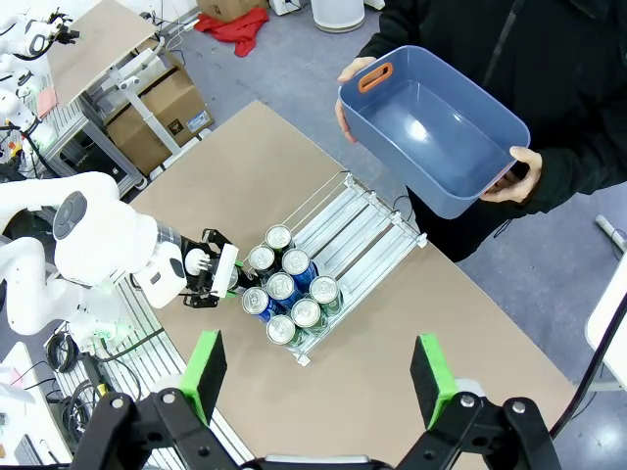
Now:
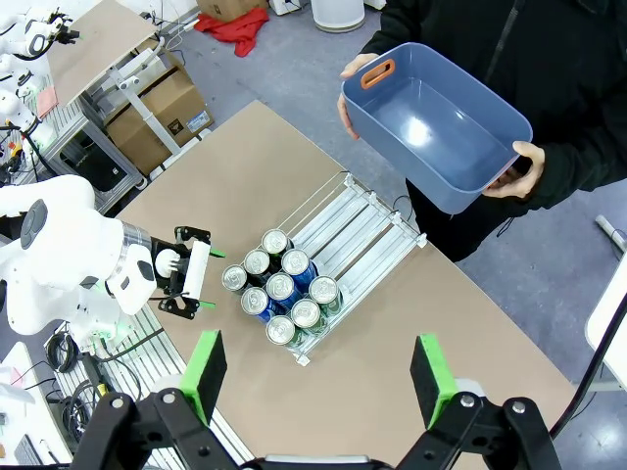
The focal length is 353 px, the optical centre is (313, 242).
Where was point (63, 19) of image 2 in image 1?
[63, 19]
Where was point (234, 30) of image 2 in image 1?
[234, 30]
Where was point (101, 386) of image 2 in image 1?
[101, 386]
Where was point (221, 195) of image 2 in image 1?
[222, 195]
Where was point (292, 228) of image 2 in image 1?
[293, 227]
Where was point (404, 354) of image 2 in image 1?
[404, 355]
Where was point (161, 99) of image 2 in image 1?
[161, 99]
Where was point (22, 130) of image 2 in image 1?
[21, 130]
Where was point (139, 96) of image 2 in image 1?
[139, 96]
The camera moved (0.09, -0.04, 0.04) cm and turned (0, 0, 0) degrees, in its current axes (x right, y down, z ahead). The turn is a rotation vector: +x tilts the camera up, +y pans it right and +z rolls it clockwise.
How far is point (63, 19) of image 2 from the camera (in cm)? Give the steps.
Match in image 1: (63, 19)
Lens distortion: too large to triangulate
Estimated depth: about 121.1 cm
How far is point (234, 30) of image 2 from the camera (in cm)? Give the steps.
Match in image 1: (234, 30)
Lens distortion: too large to triangulate
Estimated depth: about 246.8 cm
